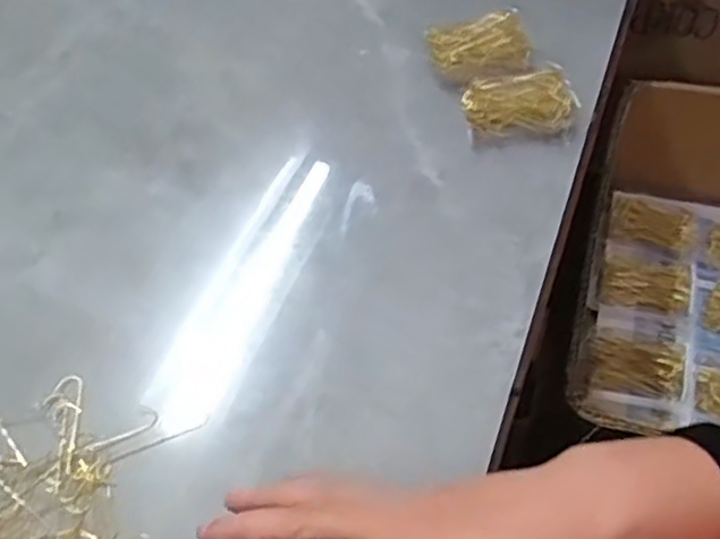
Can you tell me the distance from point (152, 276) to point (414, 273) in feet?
0.535

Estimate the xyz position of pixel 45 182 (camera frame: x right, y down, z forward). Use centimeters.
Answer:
(-21.9, -6.1, 52.7)

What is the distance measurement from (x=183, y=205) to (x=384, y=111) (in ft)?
0.526

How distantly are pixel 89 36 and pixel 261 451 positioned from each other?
408mm

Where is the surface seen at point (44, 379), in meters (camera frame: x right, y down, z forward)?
(-0.179, 0.063, 0.433)

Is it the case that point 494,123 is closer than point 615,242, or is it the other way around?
point 494,123

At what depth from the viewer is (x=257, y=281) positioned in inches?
17.97

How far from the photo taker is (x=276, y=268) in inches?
18.26

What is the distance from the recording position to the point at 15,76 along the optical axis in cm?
59.5

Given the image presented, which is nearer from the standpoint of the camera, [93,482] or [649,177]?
[93,482]

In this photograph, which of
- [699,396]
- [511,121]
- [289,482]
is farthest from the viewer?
[699,396]

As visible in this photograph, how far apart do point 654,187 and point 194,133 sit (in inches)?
16.94

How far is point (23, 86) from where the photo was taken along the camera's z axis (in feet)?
1.926

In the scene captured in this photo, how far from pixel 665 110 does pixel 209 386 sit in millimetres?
462

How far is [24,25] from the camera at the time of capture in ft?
2.126

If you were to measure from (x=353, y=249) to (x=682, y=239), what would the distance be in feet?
1.219

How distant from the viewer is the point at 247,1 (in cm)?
63.6

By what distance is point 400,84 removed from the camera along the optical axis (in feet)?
1.815

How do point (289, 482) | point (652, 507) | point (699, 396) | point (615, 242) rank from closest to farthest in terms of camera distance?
1. point (652, 507)
2. point (289, 482)
3. point (699, 396)
4. point (615, 242)

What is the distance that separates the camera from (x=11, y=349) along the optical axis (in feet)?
1.466

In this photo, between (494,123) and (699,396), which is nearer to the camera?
(494,123)

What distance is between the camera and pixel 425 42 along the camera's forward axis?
56.6 cm

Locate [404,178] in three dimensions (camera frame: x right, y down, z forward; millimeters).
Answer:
(30, -62, 511)
